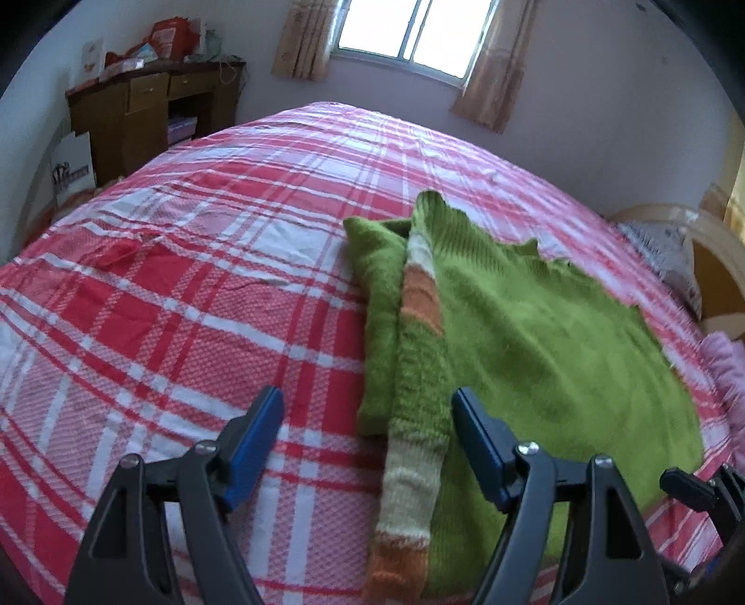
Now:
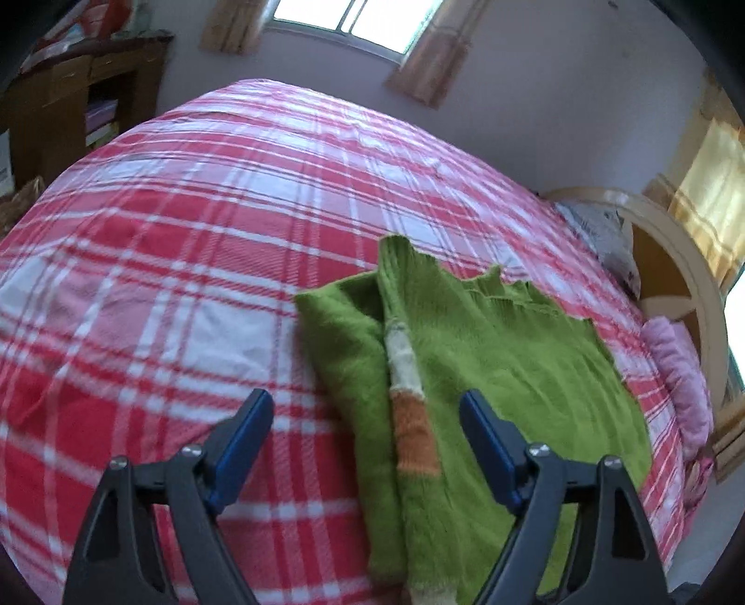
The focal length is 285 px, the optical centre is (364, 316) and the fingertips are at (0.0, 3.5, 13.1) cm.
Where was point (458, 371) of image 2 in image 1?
[480, 286]
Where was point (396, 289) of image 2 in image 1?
[424, 220]
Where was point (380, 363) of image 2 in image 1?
[400, 252]
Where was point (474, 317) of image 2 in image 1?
[502, 263]
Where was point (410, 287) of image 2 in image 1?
[438, 224]
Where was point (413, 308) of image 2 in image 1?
[439, 238]
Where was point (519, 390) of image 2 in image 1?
[547, 323]
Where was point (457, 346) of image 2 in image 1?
[481, 273]
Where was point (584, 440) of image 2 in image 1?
[625, 399]
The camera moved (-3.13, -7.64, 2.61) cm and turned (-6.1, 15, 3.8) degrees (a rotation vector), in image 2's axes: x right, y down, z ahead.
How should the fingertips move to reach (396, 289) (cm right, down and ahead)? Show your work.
Match in image 1: (424, 220)
Lens distortion: small
Without the rotation = (424, 220) rotated by (6.1, -15, -3.8) degrees = (342, 185)
Parallax in y = 185 - 289 = -104 px
Pixels from centre = 185 - 316 = -131 px
Depth = (focal length × move down - pixels from centre × move ahead) / parallax = (285 × (-7.64) - (-131) × 2.61) / (-104) = (-2177.4 - (-341.91)) / (-104) = -1835.49 / (-104) = 17.6 cm
Right of the camera = (x - centre x) × depth / focal length = (396 - 364) × 17.6 / 285 = 2.0 cm
Down from the camera = (y - centre y) × depth / focal length = (289 - 316) × 17.6 / 285 = -1.7 cm
From the fingertips = (right, down, depth) - fingertips = (2.0, -1.7, 17.6) - (0.0, 3.5, 13.1) = (2.0, -5.2, 4.5) cm
Between the fingers? no
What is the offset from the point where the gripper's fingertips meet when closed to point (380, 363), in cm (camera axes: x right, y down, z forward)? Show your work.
Match in image 1: (400, 252)
Lens distortion: small
Without the rotation = (400, 252) rotated by (6.1, -15, -3.8) degrees = (319, 219)
Parallax in y = 219 - 363 = -144 px
Pixels from centre = 219 - 316 = -97 px
Depth = (focal length × move down - pixels from centre × move ahead) / parallax = (285 × (-7.64) - (-97) × 2.61) / (-144) = (-2177.4 - (-253.17)) / (-144) = -1924.23 / (-144) = 13.4 cm
Right of the camera = (x - centre x) × depth / focal length = (380 - 364) × 13.4 / 285 = 0.8 cm
Down from the camera = (y - centre y) × depth / focal length = (363 - 316) × 13.4 / 285 = 2.2 cm
From the fingertips = (right, down, depth) - fingertips = (0.8, 2.2, 13.4) - (0.0, 3.5, 13.1) = (0.8, -1.3, 0.3) cm
Between the fingers? maybe
